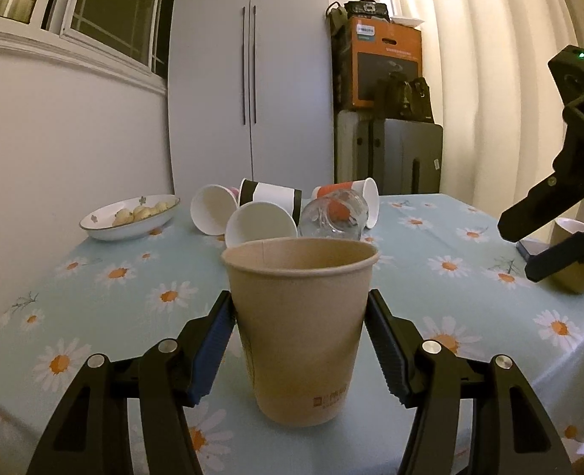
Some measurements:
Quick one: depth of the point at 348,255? Roughly 0.129 m
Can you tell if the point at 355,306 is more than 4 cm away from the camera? Yes
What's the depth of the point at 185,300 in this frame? Roughly 0.227 m
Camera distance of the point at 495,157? Roughly 0.773 m
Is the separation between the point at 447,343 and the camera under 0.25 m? Yes
